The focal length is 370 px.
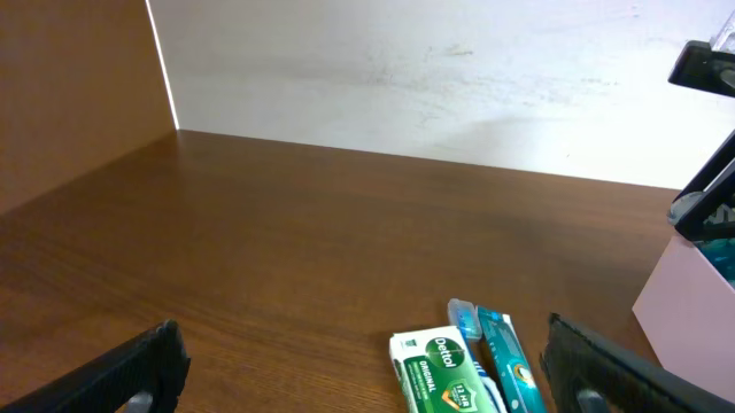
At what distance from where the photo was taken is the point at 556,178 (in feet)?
1.903

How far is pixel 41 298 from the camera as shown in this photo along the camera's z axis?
1.135 feet

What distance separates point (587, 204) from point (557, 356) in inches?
19.31

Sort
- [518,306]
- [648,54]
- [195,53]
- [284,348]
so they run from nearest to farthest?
1. [284,348]
2. [518,306]
3. [648,54]
4. [195,53]

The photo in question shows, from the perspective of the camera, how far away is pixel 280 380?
275mm

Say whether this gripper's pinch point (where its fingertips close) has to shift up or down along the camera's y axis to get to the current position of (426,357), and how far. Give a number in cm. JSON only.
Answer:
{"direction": "down", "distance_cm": 7.0}

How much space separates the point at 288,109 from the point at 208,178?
0.199 meters

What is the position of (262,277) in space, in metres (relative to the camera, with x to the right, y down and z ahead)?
(-0.107, 0.070, 0.375)

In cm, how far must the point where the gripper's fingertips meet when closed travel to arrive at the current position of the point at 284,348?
23.0

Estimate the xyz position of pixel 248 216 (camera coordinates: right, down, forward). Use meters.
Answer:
(-0.154, 0.011, 0.475)

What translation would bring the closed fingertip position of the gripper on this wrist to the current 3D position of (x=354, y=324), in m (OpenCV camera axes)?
(-0.012, 0.067, 0.228)

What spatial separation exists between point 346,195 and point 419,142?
7.44 inches

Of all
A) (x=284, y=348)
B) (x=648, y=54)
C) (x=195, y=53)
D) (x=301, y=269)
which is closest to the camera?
(x=284, y=348)

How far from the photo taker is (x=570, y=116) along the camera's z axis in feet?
1.797

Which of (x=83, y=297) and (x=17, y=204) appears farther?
(x=17, y=204)

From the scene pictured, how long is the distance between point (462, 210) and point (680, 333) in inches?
10.21

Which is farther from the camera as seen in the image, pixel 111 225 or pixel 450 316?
pixel 111 225

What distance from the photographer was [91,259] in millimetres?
397

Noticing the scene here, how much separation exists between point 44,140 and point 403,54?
1.745ft

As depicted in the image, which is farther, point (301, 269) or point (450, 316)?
point (301, 269)

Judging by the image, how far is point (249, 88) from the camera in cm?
68.2

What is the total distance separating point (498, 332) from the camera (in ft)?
0.974

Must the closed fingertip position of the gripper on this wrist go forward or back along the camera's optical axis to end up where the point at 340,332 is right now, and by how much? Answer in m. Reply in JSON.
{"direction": "forward", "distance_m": 0.220}

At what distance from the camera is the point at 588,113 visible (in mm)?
539

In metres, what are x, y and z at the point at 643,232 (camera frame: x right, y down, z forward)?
(0.334, 0.030, 0.449)

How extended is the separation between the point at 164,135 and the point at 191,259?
0.444 metres

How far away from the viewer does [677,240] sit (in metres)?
0.291
